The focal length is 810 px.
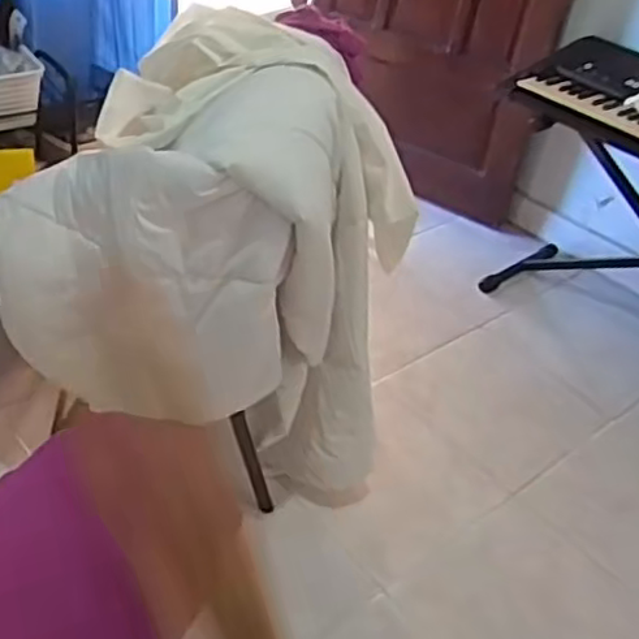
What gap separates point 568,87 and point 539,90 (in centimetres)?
15.1

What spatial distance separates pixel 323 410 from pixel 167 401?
0.374 m

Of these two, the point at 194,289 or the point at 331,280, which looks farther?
the point at 331,280

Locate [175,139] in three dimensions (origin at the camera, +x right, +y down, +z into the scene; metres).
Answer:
(-0.225, -0.280, 1.216)

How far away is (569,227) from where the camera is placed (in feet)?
8.330

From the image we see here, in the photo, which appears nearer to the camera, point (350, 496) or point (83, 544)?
point (83, 544)

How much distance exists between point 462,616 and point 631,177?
3.953 feet

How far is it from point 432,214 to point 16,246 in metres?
1.842

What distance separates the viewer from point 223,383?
131.2 cm

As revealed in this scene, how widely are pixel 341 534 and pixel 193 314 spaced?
1.974ft

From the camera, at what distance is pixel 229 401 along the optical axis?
133.8 cm

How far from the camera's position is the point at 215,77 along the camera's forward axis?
1.233 metres

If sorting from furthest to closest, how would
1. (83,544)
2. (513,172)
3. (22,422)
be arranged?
(513,172) → (22,422) → (83,544)

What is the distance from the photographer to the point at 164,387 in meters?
1.314

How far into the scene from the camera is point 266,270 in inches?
47.59

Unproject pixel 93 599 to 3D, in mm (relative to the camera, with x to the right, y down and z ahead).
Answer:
(-182, 220, 657)

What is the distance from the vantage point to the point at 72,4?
197.4 cm

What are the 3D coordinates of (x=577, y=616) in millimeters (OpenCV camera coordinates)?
(460, 534, 1653)

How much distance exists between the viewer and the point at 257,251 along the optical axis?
3.887ft

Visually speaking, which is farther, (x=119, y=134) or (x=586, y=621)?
(x=586, y=621)

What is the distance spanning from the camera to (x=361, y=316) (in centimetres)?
147.4

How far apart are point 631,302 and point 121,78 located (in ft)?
5.617

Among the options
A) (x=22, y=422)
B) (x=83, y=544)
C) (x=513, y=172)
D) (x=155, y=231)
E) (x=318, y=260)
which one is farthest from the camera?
(x=513, y=172)
